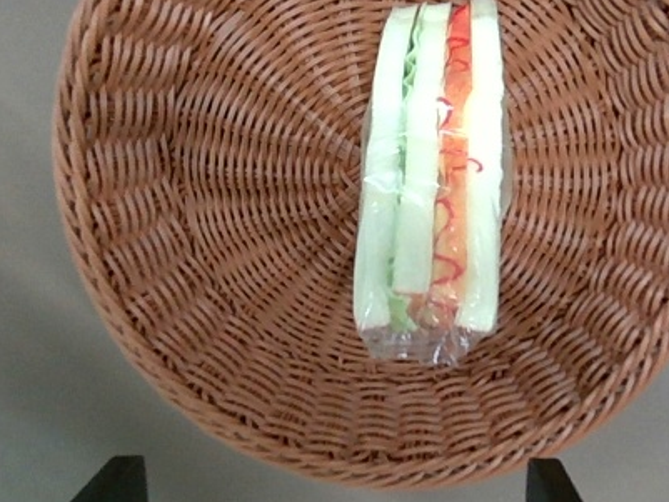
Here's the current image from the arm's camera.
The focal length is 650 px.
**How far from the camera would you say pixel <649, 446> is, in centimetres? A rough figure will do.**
34 centimetres

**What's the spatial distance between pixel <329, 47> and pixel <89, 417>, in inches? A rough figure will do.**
10 inches

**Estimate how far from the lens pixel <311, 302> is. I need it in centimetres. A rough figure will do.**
33 centimetres

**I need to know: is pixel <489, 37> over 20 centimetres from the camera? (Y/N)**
Y

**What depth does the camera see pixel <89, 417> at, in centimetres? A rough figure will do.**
39 centimetres

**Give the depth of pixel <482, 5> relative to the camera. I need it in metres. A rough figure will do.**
0.26 metres

